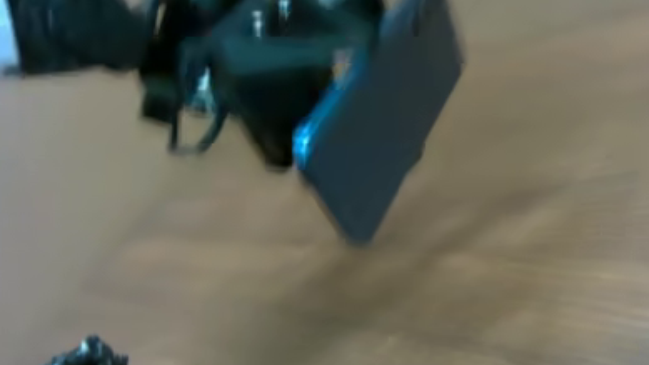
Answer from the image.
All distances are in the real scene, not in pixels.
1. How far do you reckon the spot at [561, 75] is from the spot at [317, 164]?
~0.435 metres.
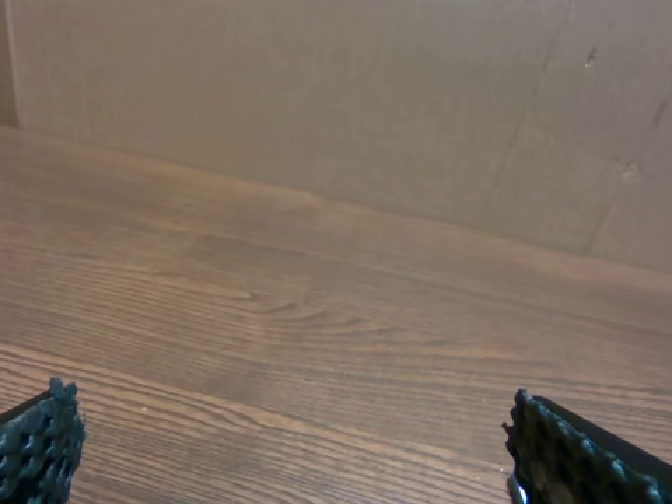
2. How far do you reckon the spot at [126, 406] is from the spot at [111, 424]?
~0.015 metres.
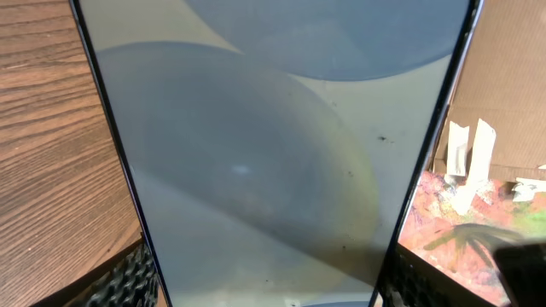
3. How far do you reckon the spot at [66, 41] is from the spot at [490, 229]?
~1.193 metres.
